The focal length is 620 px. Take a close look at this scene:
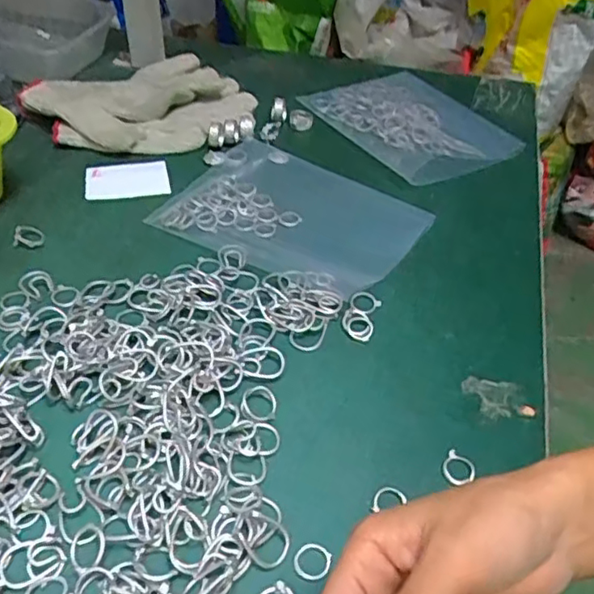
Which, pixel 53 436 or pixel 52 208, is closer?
pixel 53 436

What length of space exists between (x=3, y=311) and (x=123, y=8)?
16.85 inches

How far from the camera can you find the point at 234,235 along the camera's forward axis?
0.511 metres

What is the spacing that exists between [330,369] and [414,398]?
0.058 m

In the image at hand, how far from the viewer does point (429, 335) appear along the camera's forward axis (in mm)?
442

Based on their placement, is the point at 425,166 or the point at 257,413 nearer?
the point at 257,413

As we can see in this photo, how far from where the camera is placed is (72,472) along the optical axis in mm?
349

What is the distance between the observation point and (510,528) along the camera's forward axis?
9.06 inches

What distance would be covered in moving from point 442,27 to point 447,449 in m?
1.551

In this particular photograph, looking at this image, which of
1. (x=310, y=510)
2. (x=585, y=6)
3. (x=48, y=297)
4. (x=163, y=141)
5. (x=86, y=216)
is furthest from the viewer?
(x=585, y=6)

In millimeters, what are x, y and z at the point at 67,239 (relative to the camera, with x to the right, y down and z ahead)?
(-189, -47, 507)

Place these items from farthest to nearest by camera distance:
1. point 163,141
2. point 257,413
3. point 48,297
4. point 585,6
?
point 585,6 → point 163,141 → point 48,297 → point 257,413

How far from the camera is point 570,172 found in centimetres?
160.2

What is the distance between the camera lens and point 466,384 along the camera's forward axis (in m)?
0.406

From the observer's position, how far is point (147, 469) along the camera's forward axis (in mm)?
349

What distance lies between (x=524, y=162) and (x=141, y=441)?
1.431ft

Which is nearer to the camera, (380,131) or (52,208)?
(52,208)

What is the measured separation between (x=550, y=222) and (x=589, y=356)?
1.360ft

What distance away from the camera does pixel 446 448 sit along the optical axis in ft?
1.218

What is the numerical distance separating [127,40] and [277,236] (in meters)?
0.378

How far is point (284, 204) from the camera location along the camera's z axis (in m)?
0.539

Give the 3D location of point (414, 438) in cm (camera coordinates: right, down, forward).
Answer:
(7.1, 8.6, 37.7)

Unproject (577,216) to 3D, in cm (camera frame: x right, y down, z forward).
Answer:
(74.0, -21.1, 164.7)
